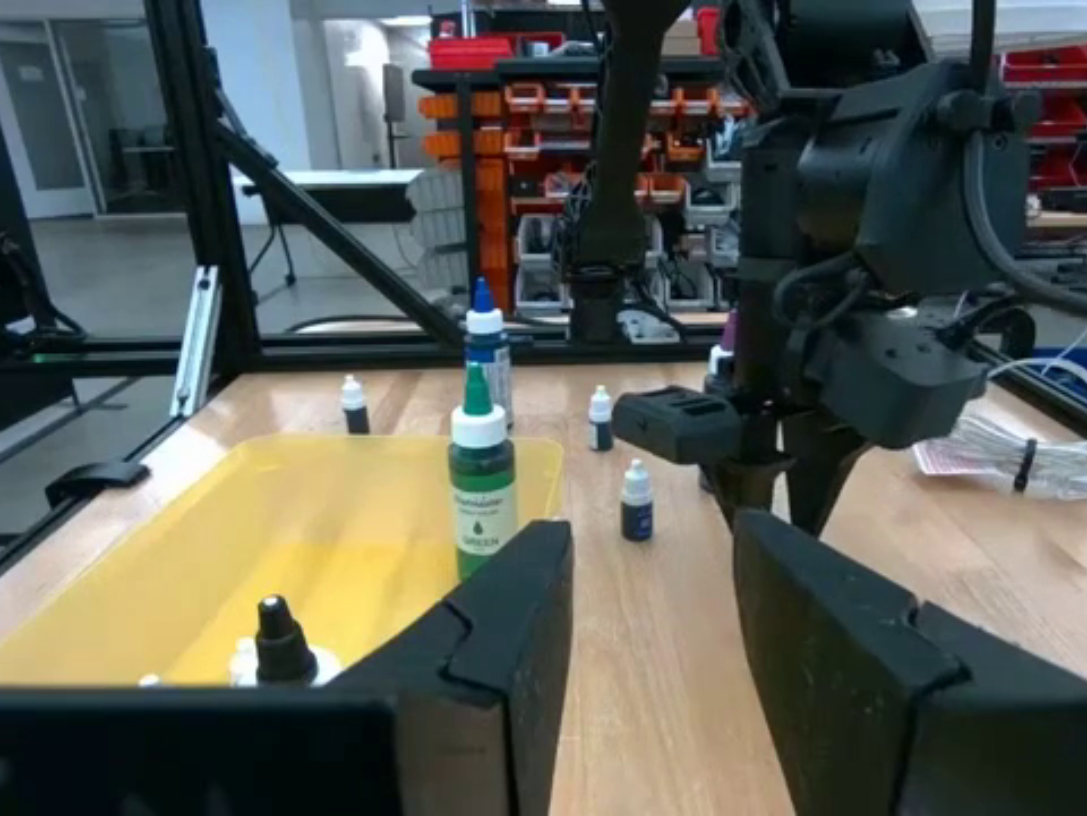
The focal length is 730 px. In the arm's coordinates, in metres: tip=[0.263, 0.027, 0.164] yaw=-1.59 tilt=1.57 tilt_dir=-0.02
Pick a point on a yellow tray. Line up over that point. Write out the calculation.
Yellow tray: at (311, 522)
Going straight down, the gripper lands: below the picture
Error right in the picture ≈ -0.178 m
Error up in the picture ≈ 0.289 m
Picture right, in the arm's axes = (cos(yaw), sin(yaw)) = (cos(-1.59), sin(-1.59)) = (-0.019, -1.000)
Picture up, in the arm's axes = (-sin(yaw), cos(yaw)) = (1.000, -0.019)
Move = error right × picture right + error up × picture up = -0.178 × (-0.019, -1.000) + 0.289 × (1.000, -0.019) = (0.292, 0.173) m
Goal = tip + move = (0.263, 0.027) + (0.292, 0.173) = (0.555, 0.200) m
Length of the move = √(0.292² + 0.173²) = 0.339 m
Lined up before moving (within 0.02 m)? 0.339 ≥ 0.02, so no
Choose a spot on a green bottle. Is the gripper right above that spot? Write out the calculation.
Green bottle: at (481, 452)
Going straight down, the gripper lands: below the picture
Error right in the picture ≈ -0.064 m
Error up in the picture ≈ 0.237 m
Picture right, in the arm's axes = (cos(yaw), sin(yaw)) = (cos(-1.59), sin(-1.59)) = (-0.019, -1.000)
Picture up, in the arm's axes = (-sin(yaw), cos(yaw)) = (1.000, -0.019)
Move = error right × picture right + error up × picture up = -0.064 × (-0.019, -1.000) + 0.237 × (1.000, -0.019) = (0.238, 0.059) m
Goal = tip + move = (0.263, 0.027) + (0.238, 0.059) = (0.501, 0.086) m
Length of the move = √(0.238² + 0.059²) = 0.245 m
Lined up (within 0.02 m)? 0.245 ≥ 0.02, so no
